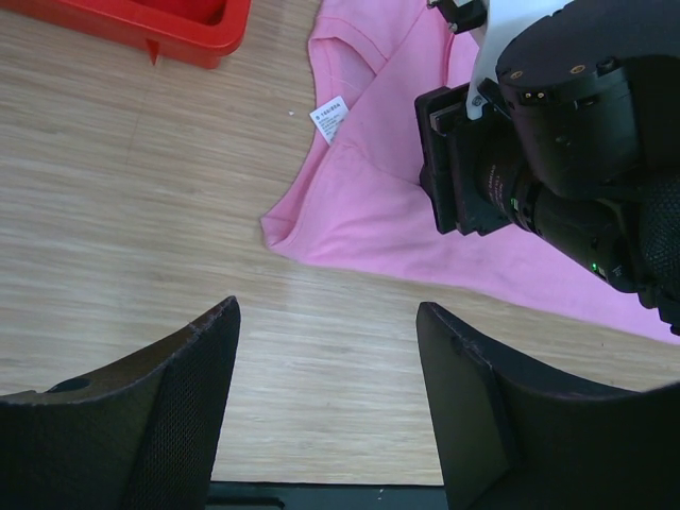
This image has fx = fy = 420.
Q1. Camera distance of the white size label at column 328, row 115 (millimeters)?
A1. The depth is 343 millimeters.

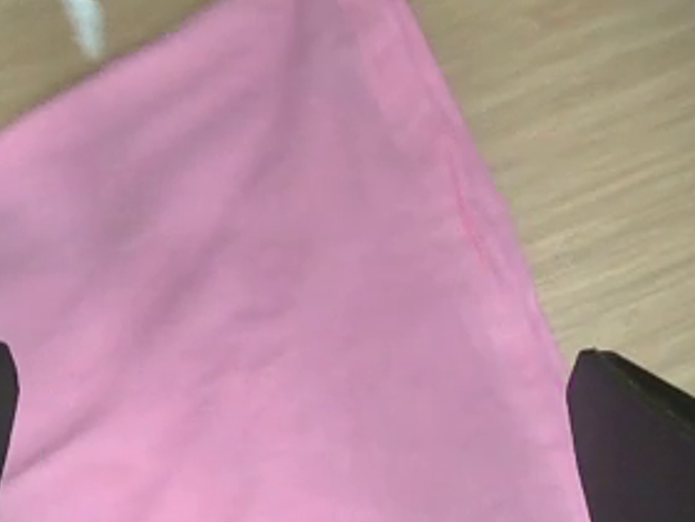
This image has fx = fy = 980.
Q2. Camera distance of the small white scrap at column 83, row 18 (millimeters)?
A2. The depth is 366 millimeters.

